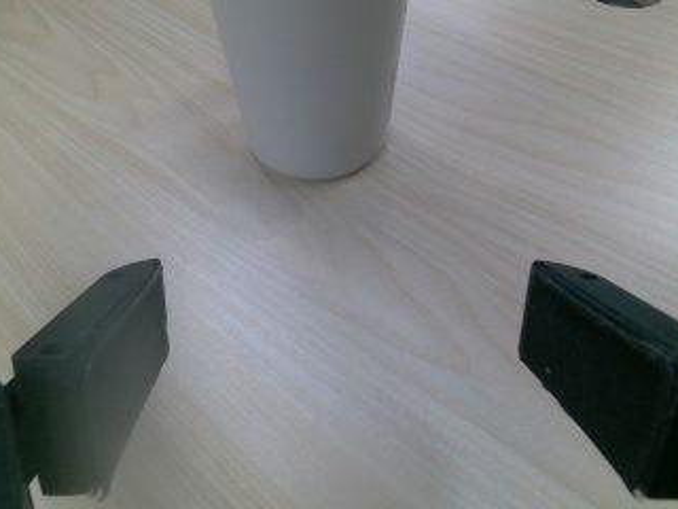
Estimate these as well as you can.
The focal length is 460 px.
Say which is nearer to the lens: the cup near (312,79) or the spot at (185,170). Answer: the cup near (312,79)
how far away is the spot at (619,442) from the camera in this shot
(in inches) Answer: ~3.1 in
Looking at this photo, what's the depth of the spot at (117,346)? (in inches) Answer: ~2.8 in
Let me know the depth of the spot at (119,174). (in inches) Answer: ~8.7 in
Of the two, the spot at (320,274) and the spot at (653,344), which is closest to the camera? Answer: the spot at (653,344)
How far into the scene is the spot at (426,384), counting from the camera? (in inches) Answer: ~6.5 in
